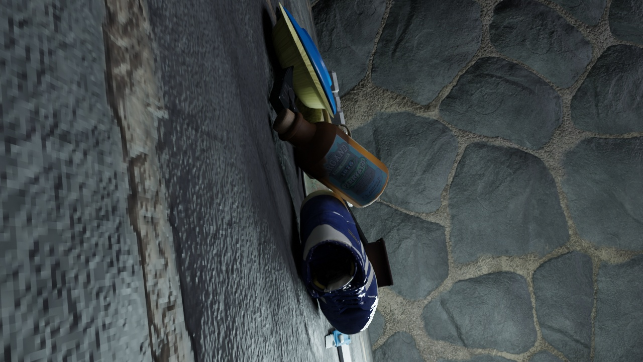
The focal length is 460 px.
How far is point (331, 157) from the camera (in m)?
0.53
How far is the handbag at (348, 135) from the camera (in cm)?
92.1
